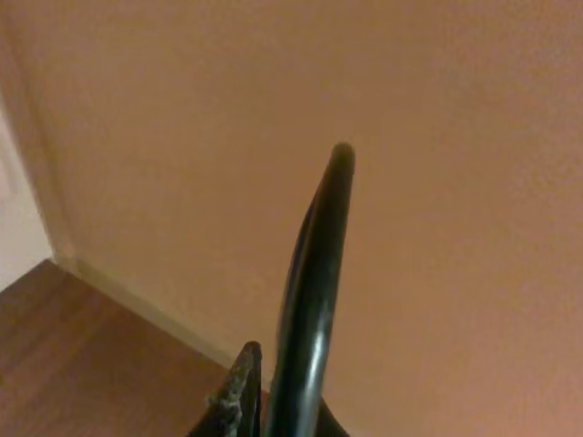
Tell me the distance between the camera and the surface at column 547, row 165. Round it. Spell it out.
Nine inches
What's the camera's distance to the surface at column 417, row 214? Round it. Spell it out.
Twelve inches
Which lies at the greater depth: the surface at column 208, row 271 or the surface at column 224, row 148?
The surface at column 208, row 271
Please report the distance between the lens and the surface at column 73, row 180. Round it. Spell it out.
Nineteen inches
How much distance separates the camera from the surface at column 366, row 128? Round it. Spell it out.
Eleven inches
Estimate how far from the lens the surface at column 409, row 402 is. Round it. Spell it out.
Sixteen inches
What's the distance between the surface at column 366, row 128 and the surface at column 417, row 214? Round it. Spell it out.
Three inches
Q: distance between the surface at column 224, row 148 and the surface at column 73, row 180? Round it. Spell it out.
Ten inches
